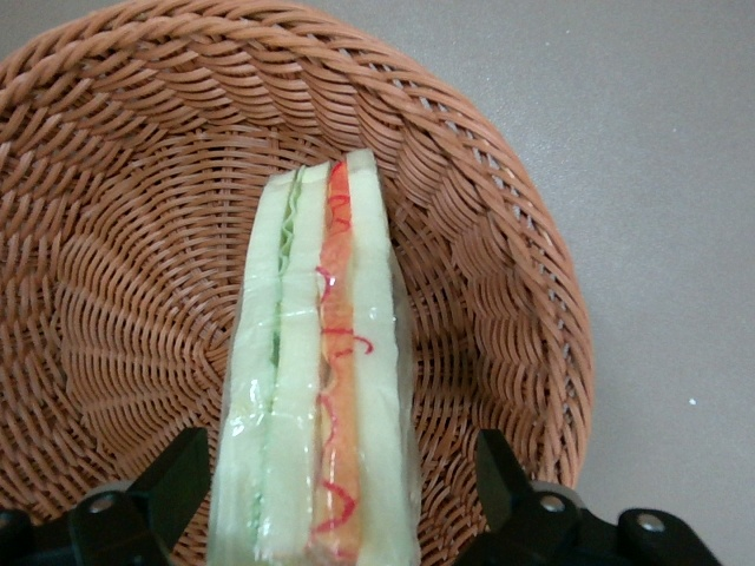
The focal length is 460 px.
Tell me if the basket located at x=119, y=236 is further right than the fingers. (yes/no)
no
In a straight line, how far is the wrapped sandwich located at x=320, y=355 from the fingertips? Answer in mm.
47 millimeters
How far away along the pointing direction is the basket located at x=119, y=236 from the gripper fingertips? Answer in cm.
6.9 centimeters
